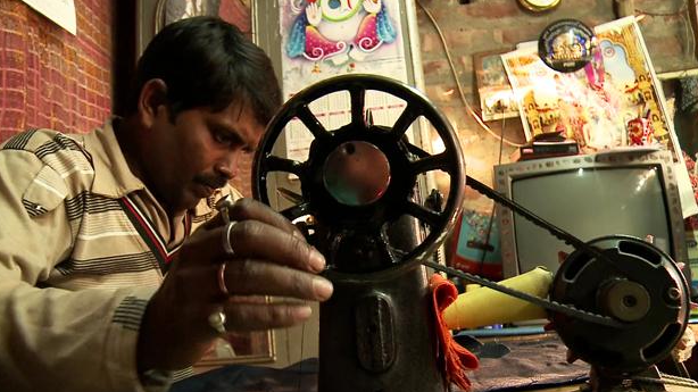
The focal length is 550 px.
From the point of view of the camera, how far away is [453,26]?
292 centimetres

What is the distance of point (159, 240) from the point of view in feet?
3.76

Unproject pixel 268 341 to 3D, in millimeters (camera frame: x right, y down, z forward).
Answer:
(-297, 540, 2039)

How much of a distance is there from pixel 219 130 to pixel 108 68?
4.62ft

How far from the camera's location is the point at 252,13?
2217 millimetres

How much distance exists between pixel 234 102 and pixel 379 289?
23.1 inches

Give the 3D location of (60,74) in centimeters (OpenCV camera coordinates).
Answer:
(-99, -42, 188)

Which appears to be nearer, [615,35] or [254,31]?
[254,31]

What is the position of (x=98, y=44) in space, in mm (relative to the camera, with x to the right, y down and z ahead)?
(-1015, -612, 2226)

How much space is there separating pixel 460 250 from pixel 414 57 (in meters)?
0.95

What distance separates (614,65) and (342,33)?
147 cm

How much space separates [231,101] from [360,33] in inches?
45.2

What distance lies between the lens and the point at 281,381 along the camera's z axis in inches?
44.3

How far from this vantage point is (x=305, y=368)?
3.90ft

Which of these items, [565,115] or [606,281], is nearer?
[606,281]

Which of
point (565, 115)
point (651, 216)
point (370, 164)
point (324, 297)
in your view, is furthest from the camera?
point (565, 115)

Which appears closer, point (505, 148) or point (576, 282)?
point (576, 282)

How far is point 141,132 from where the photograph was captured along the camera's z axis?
121 cm

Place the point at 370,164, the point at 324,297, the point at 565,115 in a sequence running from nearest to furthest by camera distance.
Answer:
the point at 324,297, the point at 370,164, the point at 565,115

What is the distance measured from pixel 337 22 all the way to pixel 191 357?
1.87m

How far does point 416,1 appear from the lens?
294 cm

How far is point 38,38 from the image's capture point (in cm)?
172

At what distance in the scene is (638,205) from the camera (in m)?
2.11
